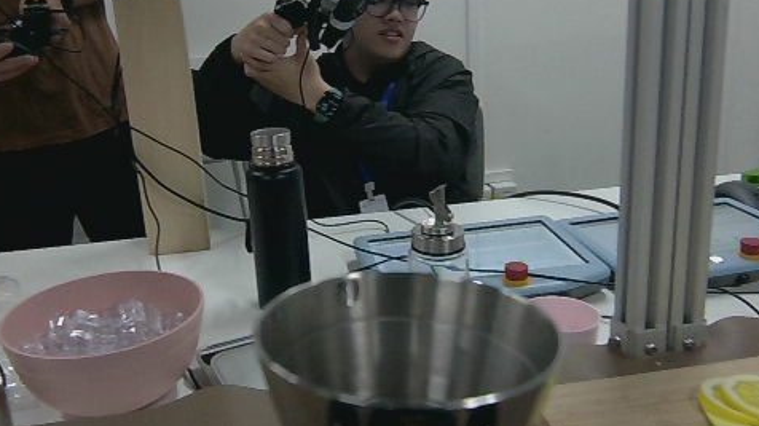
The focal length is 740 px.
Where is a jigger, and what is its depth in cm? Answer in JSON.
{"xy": [408, 415], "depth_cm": 19.4}
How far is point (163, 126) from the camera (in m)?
1.09
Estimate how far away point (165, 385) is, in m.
0.70
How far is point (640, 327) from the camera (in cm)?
57.0
